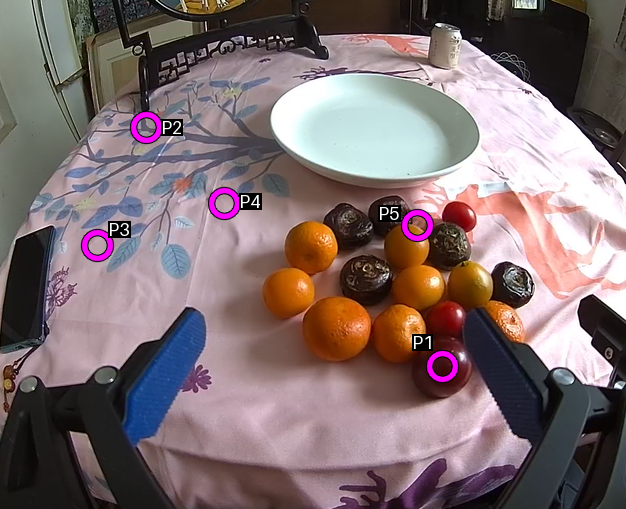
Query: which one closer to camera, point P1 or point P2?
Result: point P1
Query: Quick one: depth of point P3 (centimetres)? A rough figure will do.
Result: 28cm
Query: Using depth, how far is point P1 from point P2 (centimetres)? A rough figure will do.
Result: 51cm
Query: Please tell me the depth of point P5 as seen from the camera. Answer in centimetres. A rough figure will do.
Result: 28cm
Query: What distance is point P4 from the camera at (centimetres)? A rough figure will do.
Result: 31cm
